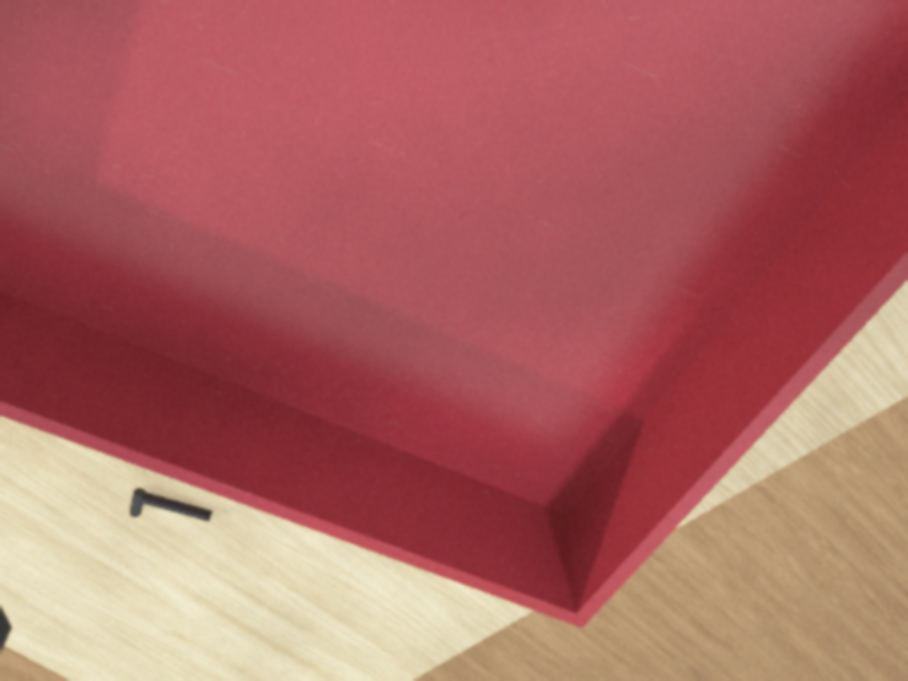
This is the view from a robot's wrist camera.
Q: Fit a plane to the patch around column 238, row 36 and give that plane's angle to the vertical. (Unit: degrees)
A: 90°.
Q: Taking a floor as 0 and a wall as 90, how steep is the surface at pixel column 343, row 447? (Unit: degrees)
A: 90°.
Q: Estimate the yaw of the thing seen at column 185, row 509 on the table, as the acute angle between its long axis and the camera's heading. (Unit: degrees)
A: 73°.
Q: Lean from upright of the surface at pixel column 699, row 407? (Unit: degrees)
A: 0°.
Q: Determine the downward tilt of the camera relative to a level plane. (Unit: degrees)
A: 56°.
